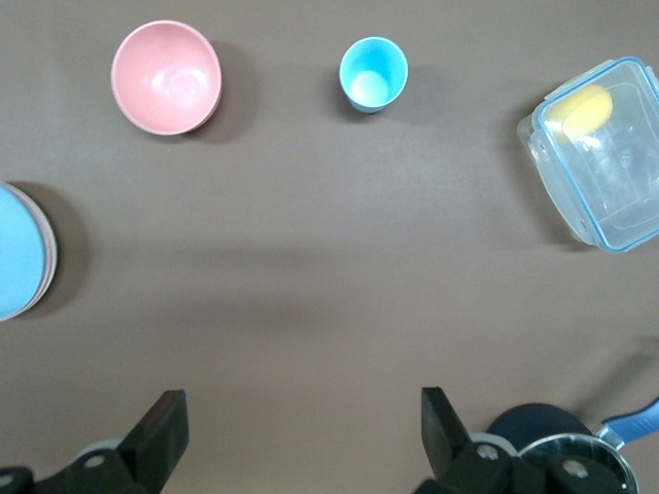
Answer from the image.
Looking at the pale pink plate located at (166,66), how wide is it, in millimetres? It measures about 137 mm.
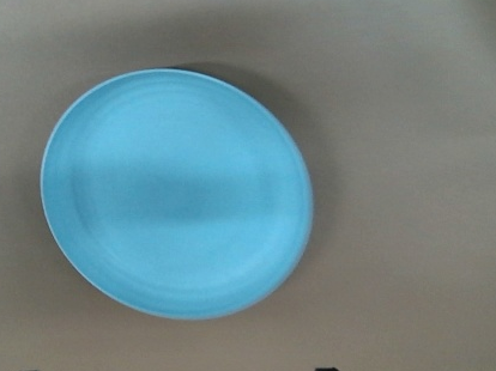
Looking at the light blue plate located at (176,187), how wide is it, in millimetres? It measures about 207 mm.
